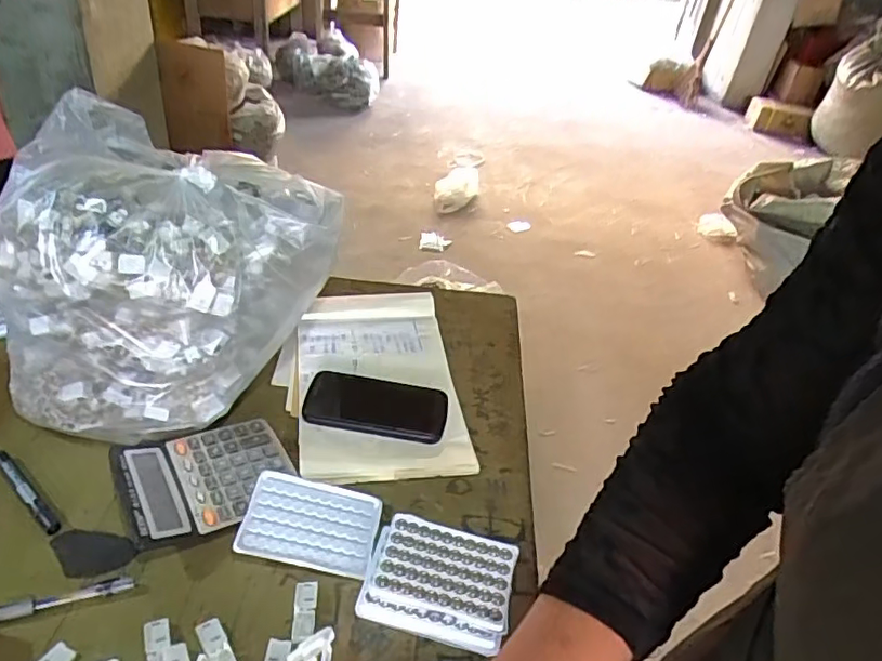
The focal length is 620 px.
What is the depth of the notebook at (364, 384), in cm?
78.8
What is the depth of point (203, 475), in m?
0.629
